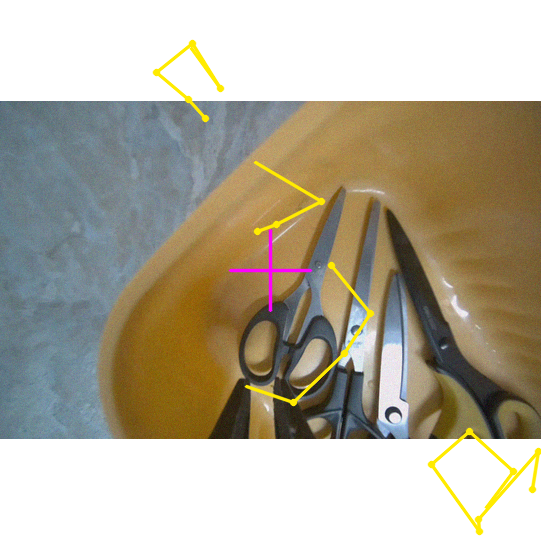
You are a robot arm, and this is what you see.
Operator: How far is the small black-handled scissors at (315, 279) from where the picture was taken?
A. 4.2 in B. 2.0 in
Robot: A. 4.2 in
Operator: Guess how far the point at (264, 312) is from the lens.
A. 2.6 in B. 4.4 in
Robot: B. 4.4 in
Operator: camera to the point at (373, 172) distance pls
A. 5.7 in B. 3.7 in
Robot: B. 3.7 in
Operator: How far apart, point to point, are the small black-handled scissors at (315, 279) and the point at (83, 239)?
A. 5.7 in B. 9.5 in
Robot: A. 5.7 in
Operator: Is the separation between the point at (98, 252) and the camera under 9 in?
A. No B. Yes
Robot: B. Yes
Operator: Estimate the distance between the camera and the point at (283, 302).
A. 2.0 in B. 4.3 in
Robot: B. 4.3 in
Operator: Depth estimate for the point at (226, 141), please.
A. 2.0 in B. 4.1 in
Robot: B. 4.1 in
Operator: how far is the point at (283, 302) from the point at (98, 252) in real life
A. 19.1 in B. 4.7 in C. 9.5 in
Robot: B. 4.7 in
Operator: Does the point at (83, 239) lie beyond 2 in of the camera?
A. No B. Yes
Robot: B. Yes
